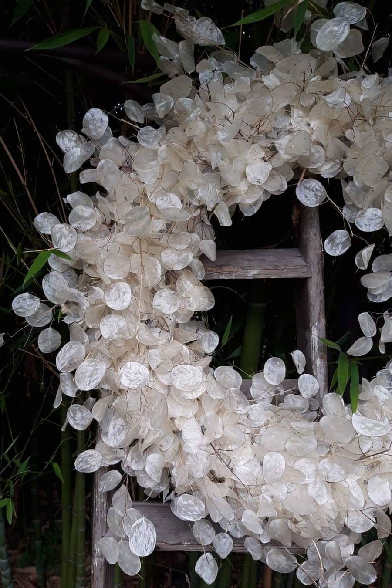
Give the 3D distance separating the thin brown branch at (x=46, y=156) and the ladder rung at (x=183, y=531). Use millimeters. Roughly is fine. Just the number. 688
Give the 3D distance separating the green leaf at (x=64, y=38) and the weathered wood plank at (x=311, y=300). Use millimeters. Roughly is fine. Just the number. 567
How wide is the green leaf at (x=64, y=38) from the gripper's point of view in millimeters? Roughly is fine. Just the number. 17
